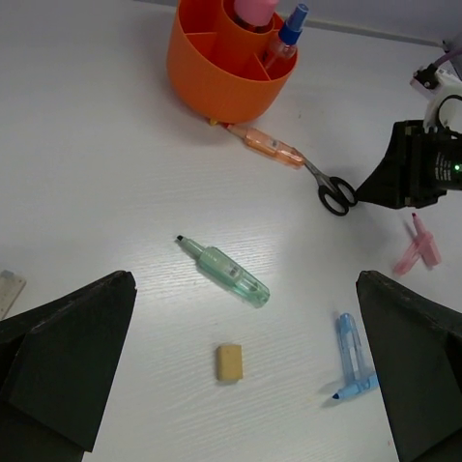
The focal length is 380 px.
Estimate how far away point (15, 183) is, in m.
0.36
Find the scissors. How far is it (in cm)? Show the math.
Pixel: (337, 197)
Edge pixels: (304, 163), (349, 208)
Size in the image = sqrt((349 - 304)^2 + (208 - 163)^2) = 64 px
Physical size: about 8.7 cm
Distance from the camera = focal length * physical size / size in the image = 380 * 8.7 / 64 = 51.7 cm
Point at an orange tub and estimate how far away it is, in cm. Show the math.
Pixel: (216, 72)
Edge pixels: (217, 120), (238, 26)
Size in the image = sqrt((238 - 217)^2 + (120 - 26)^2) = 96 px
Physical size: about 10.6 cm
Distance from the camera = focal length * physical size / size in the image = 380 * 10.6 / 96 = 42.0 cm
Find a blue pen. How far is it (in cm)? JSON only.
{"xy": [360, 381], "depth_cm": 40.7}
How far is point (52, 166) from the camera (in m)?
0.38
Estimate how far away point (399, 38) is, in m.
0.77
